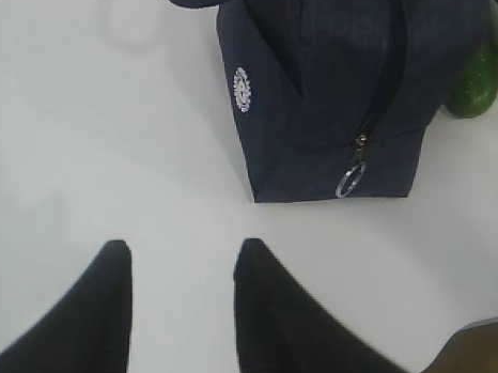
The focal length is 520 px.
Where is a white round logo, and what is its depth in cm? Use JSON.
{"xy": [243, 89], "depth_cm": 39.1}
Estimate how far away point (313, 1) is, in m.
0.283
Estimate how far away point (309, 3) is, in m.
0.284
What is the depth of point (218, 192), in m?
0.421
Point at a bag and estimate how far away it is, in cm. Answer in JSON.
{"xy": [352, 0], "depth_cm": 28.2}
